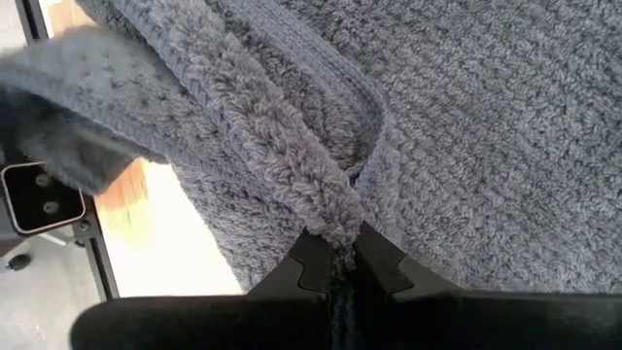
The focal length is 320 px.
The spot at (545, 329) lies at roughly 4 cm from the camera.
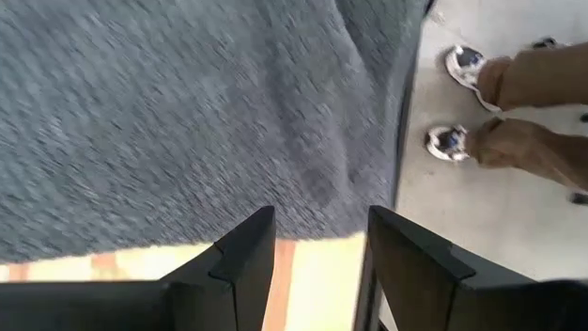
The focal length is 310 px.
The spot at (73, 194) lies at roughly 19 cm from the camera.
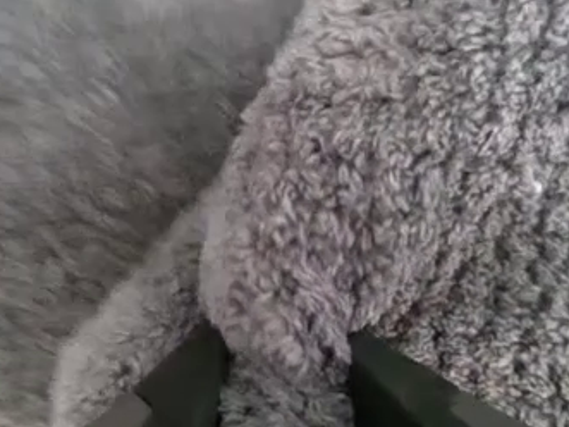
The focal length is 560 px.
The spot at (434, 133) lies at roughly 12 cm from the camera.
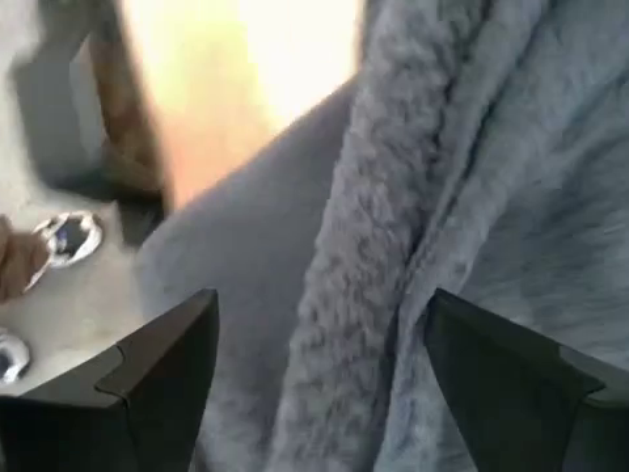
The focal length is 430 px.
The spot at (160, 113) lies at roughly 17 cm from the camera.
